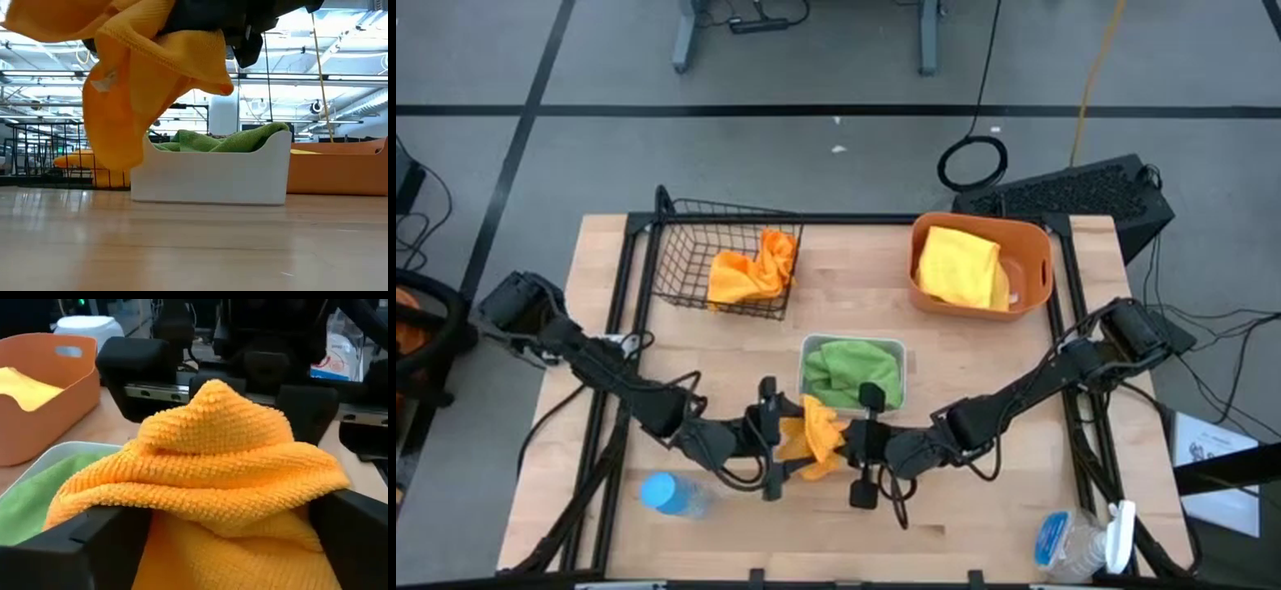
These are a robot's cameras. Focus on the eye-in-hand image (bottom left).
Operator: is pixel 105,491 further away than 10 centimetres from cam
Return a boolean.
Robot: False
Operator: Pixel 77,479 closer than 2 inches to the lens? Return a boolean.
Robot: False
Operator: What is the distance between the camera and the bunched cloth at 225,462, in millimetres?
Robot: ~81 millimetres.
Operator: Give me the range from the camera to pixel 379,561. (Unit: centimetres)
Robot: ~6.4 centimetres.
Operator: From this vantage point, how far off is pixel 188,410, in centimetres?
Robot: ~7.8 centimetres.
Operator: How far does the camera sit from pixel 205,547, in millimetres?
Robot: ~87 millimetres.
